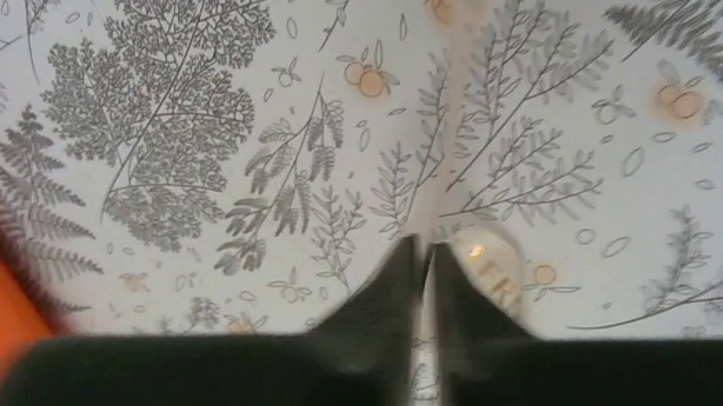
1. Lateral shift needed to align the end effector with the ribbon at x=454, y=102? Measure in cm. Count right as positive.
+1.0
2. The ribbon at x=454, y=102: how far in front of the fingers, along the direction the hand points? Measure in cm.
6.7
